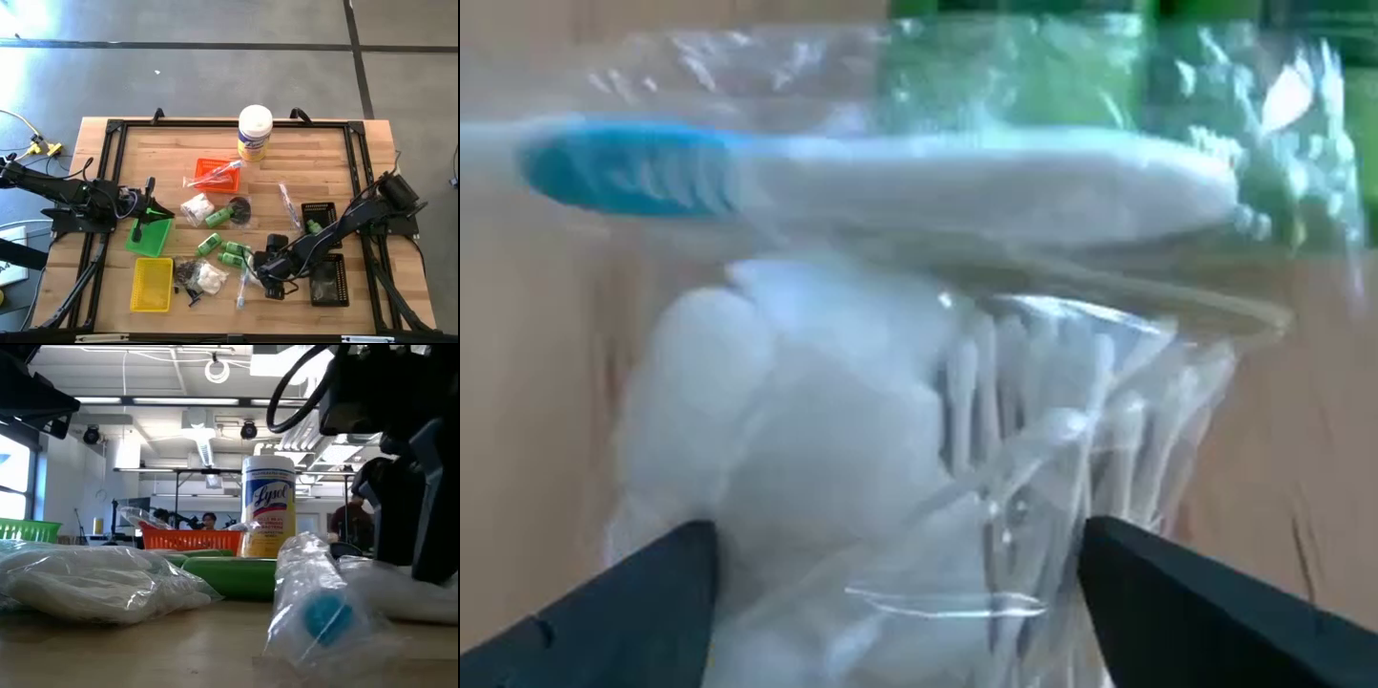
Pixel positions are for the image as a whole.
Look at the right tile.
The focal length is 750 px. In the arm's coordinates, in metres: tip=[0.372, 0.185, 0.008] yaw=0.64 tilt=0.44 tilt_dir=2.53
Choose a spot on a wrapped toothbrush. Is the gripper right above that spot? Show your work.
Wrapped toothbrush: at (850, 172)
Spot straight below the gripper: (912, 542)
Gap right in the image ≈ -0.006 m
Gap up in the image ≈ 0.046 m
Image right, in the arm's axes = (cos(yaw), sin(yaw)) = (cos(0.64), sin(0.64)) = (0.802, 0.597)
Image up, in the arm's axes = (-sin(yaw), cos(yaw)) = (-0.597, 0.802)
Move = gap right · image right + gap up · image up = -0.006 · (0.802, 0.597) + 0.046 · (-0.597, 0.802) = (-0.032, 0.033) m
New position = tip + move = (0.372, 0.185) + (-0.032, 0.033) = (0.340, 0.218) m
Length of the move = √((-0.032)² + 0.033²) = 0.046 m
Lined up (within 0.02 m)? 0.046 ≥ 0.02, so no
